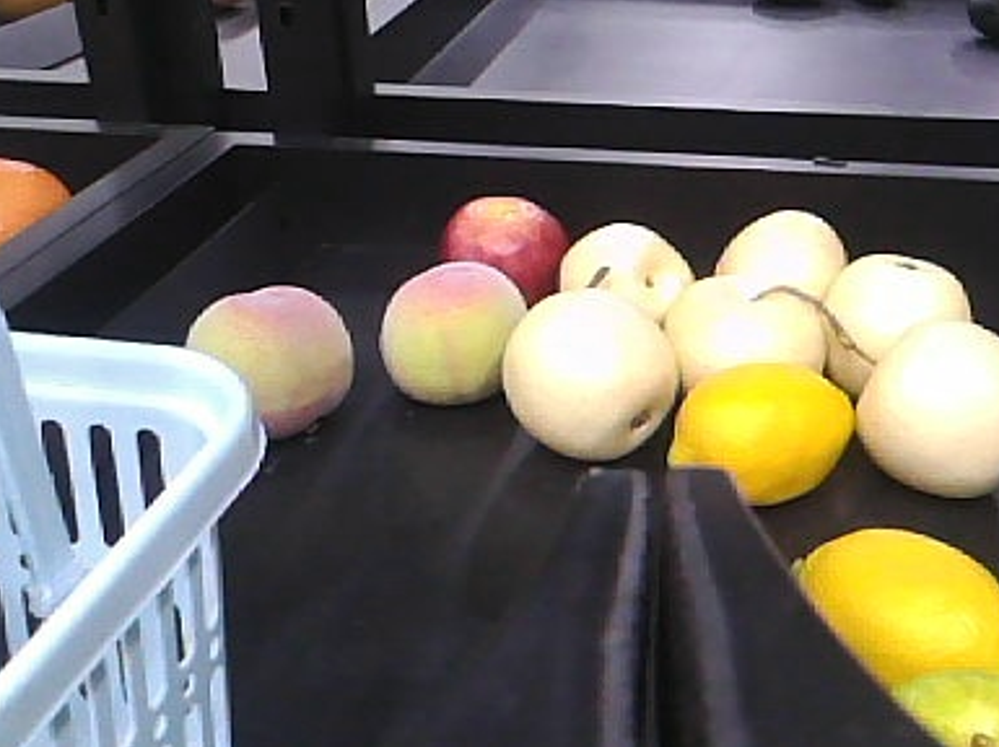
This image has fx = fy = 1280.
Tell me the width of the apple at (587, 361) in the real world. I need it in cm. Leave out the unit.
8.2
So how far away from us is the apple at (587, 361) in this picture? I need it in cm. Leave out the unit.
60.2
